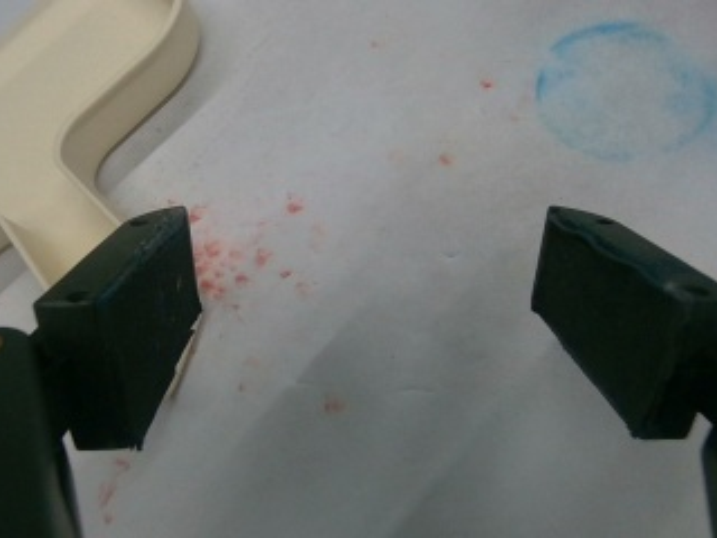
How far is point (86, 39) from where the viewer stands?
193mm

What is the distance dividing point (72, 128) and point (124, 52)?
0.056 m

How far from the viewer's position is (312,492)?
0.113m

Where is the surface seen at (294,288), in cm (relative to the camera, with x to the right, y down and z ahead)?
(-1.8, 0.5, 13.4)

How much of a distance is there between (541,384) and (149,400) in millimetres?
84

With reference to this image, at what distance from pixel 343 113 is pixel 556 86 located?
64mm

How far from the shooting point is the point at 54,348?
0.236ft

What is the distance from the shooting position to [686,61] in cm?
13.9

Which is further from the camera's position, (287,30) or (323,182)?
(287,30)

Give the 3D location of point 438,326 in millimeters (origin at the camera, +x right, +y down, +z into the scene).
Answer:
(20, 14, 123)

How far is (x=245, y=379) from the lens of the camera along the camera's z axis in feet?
0.415

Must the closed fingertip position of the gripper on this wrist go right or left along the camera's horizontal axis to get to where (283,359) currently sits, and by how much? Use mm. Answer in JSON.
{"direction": "left", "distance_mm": 20}

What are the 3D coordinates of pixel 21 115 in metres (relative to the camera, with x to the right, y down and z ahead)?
(-0.131, -0.060, 0.183)

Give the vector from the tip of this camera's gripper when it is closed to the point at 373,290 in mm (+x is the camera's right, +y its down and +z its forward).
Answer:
(3, 10, 22)

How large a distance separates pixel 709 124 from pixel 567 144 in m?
0.035

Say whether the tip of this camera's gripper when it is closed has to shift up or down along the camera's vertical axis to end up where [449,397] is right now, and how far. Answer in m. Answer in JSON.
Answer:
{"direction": "down", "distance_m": 0.035}

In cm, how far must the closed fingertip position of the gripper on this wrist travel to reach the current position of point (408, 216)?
3.3

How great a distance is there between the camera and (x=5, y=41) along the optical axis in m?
0.202

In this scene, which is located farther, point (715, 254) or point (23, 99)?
point (23, 99)

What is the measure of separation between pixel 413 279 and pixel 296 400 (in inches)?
1.70

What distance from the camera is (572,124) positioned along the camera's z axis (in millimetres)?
138

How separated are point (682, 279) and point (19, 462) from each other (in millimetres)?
87

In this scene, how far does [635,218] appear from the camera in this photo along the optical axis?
0.408ft

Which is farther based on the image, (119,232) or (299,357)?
(299,357)

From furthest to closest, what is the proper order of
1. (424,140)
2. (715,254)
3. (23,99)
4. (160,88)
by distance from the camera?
(23,99) → (160,88) → (424,140) → (715,254)

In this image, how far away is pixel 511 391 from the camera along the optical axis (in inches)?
4.48

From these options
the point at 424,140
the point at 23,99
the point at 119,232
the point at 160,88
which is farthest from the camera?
the point at 23,99
